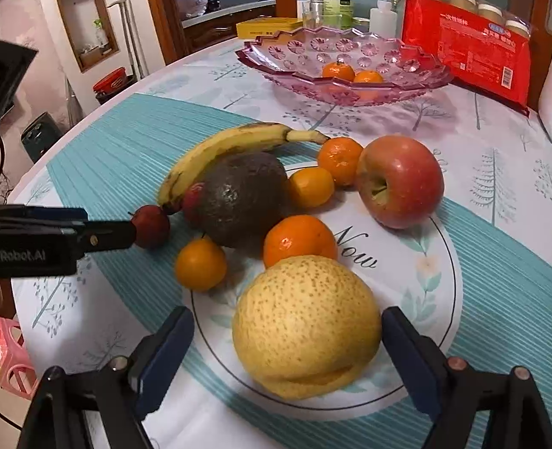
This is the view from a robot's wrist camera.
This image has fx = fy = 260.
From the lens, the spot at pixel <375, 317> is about 9.3 centimeters away.
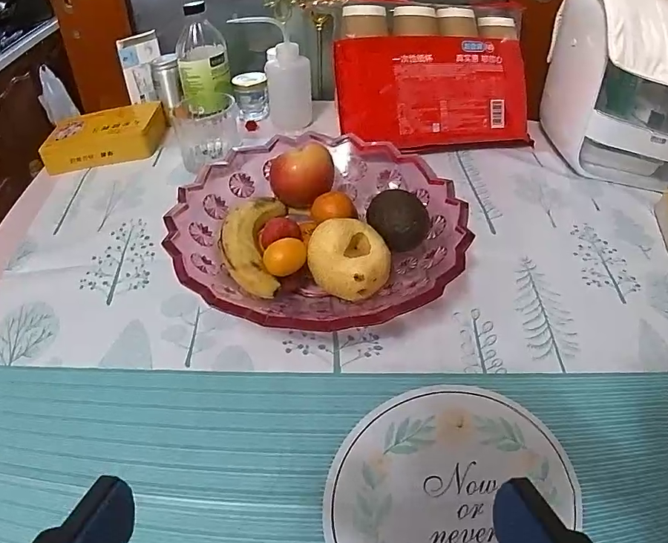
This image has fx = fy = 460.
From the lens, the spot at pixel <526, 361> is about 38.1 centimeters away.
